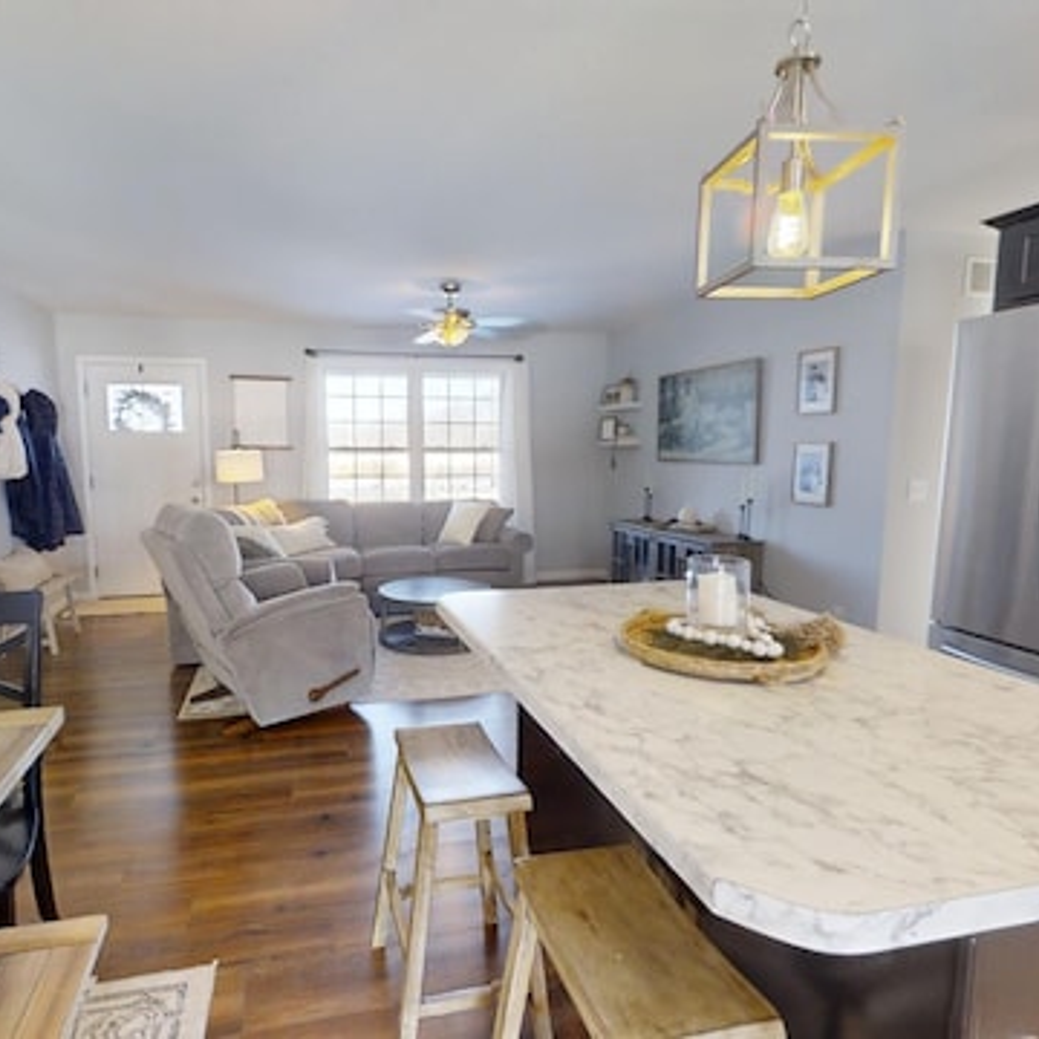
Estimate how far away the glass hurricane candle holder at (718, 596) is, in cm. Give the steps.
Endpoints: (718, 553), (718, 630)
True span ≈ 16.3 cm
Apparent span = 630 - 553 = 77 px
Focal length ≈ 680 px
Depth = focal length × true span / apparent span = 680 × 16.3 / 77 = 143.9 cm
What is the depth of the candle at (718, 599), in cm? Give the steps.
Endpoints: (718, 570), (718, 628)
True span ≈ 12.1 cm
Apparent span = 628 - 570 = 58 px
Depth = focal length × true span / apparent span = 680 × 12.1 / 58 = 141.9 cm
